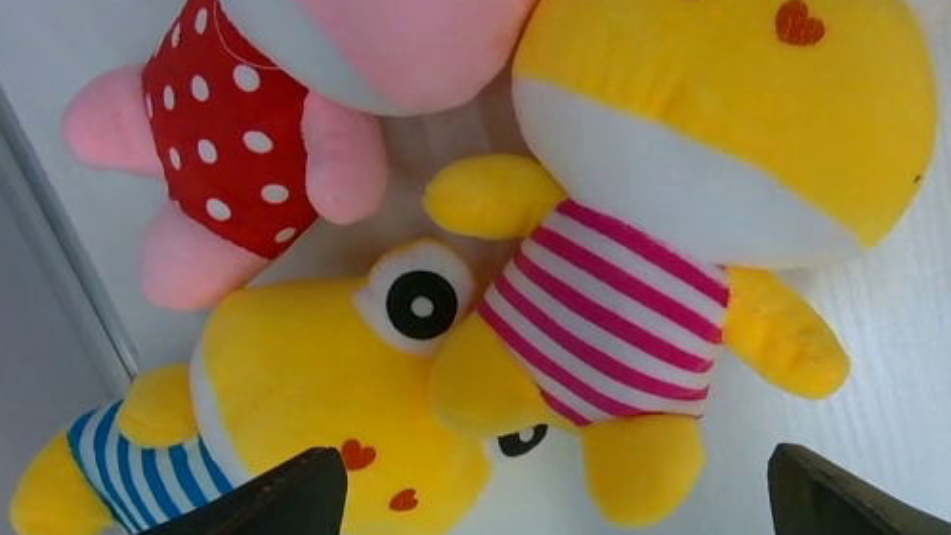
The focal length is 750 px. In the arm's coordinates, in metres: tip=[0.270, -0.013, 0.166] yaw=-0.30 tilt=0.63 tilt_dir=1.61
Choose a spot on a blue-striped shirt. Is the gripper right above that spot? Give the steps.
Blue-striped shirt: at (149, 488)
Spot straight below the gripper: (621, 359)
Gap right in the picture ≈ -0.178 m
Gap up in the picture ≈ -0.059 m
Picture right, in the arm's axes = (cos(yaw), sin(yaw)) = (cos(-0.30), sin(-0.30)) = (0.955, -0.296)
Picture up, in the arm's axes = (-sin(yaw), cos(yaw)) = (0.296, 0.955)
Move = gap right × picture right + gap up × picture up = -0.178 × (0.955, -0.296) + (-0.059) × (0.296, 0.955) = (-0.187, -0.004) m
Target = tip + move = (0.270, -0.013) + (-0.187, -0.004) = (0.083, -0.017) m
Length of the move = √((-0.187)² + (-0.004)²) = 0.187 m
Lined up (within 0.02 m)? 0.187 ≥ 0.02, so no
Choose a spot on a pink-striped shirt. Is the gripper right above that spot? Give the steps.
Pink-striped shirt: at (612, 320)
Spot straight below the gripper: (621, 359)
Gap right in the picture ≈ -0.003 m
Gap up in the picture ≈ 0.013 m
Picture right, in the arm's axes = (cos(yaw), sin(yaw)) = (cos(-0.30), sin(-0.30)) = (0.955, -0.296)
Picture up, in the arm's axes = (-sin(yaw), cos(yaw)) = (0.296, 0.955)
Move = gap right × picture right + gap up × picture up = -0.003 × (0.955, -0.296) + 0.013 × (0.296, 0.955) = (0.001, 0.013) m
Target = tip + move = (0.270, -0.013) + (0.001, 0.013) = (0.271, 0.000) m
Length of the move = √(0.001² + 0.013²) = 0.013 m
Lined up (within 0.02 m)? 0.013 < 0.02, so yes
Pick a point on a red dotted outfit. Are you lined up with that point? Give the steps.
Red dotted outfit: at (226, 109)
Spot straight below the gripper: (621, 359)
Gap right in the picture ≈ -0.127 m
Gap up in the picture ≈ 0.076 m
Picture right, in the arm's axes = (cos(yaw), sin(yaw)) = (cos(-0.30), sin(-0.30)) = (0.955, -0.296)
Picture up, in the arm's axes = (-sin(yaw), cos(yaw)) = (0.296, 0.955)
Move = gap right × picture right + gap up × picture up = -0.127 × (0.955, -0.296) + 0.076 × (0.296, 0.955) = (-0.099, 0.110) m
Target = tip + move = (0.270, -0.013) + (-0.099, 0.110) = (0.171, 0.097) m
Length of the move = √((-0.099)² + 0.110²) = 0.148 m
Lined up (within 0.02 m)? 0.148 ≥ 0.02, so no
